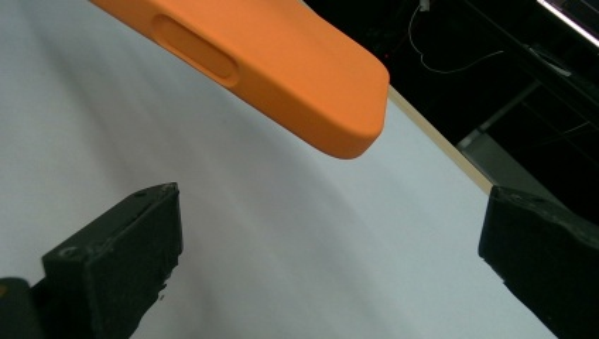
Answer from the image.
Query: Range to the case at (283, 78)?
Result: Maybe 3.3 inches.
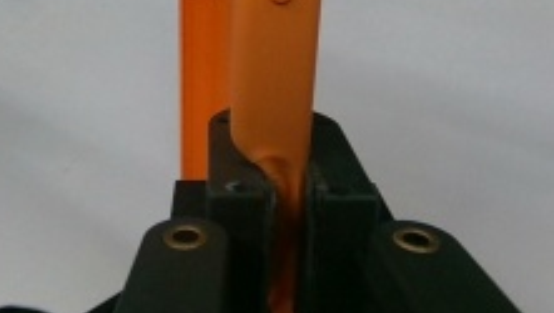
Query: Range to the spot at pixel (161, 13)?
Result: Maybe 11.8 inches.
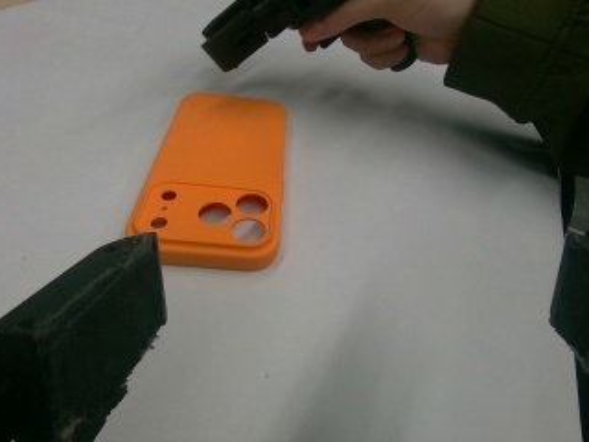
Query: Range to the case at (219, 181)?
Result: Maybe 9.1 inches.
